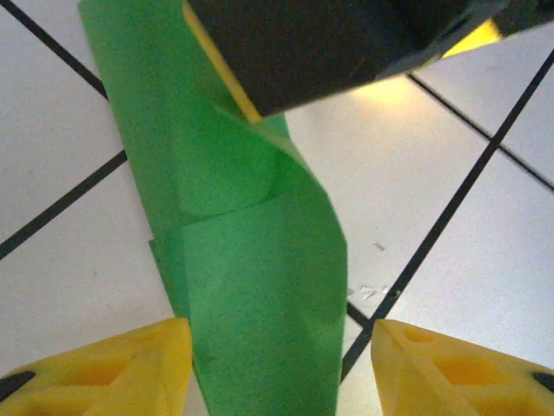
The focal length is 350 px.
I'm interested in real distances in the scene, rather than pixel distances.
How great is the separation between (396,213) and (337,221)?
0.025 m

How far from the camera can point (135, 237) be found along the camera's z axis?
4.33 inches

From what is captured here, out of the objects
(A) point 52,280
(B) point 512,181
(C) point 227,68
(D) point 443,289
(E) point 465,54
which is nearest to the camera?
(C) point 227,68

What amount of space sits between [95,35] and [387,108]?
12.0cm

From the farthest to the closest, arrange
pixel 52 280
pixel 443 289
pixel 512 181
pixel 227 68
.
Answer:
1. pixel 512 181
2. pixel 443 289
3. pixel 52 280
4. pixel 227 68

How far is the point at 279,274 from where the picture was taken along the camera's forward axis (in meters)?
0.110

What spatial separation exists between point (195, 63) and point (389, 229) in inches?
3.75

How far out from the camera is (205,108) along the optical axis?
12.6 cm

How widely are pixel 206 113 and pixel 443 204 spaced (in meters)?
0.097

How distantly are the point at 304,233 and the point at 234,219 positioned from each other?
2.4 cm

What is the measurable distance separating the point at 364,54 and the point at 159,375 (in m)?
0.071

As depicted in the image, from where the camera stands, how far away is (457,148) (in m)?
0.145

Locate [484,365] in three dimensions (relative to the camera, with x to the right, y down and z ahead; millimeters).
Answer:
(42, 32, 69)

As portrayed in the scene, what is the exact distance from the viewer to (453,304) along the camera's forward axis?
0.397 ft

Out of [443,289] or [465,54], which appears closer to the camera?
[443,289]

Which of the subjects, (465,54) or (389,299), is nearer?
(389,299)

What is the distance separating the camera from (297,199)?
12.0 centimetres

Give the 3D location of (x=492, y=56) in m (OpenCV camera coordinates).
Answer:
(0.106, -0.074, 0.169)

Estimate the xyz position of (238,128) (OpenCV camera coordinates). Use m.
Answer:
(-0.014, -0.028, 0.125)

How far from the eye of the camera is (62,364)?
0.218ft

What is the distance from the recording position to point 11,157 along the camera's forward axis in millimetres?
112

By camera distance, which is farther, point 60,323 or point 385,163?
point 385,163

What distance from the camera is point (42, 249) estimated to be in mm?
104
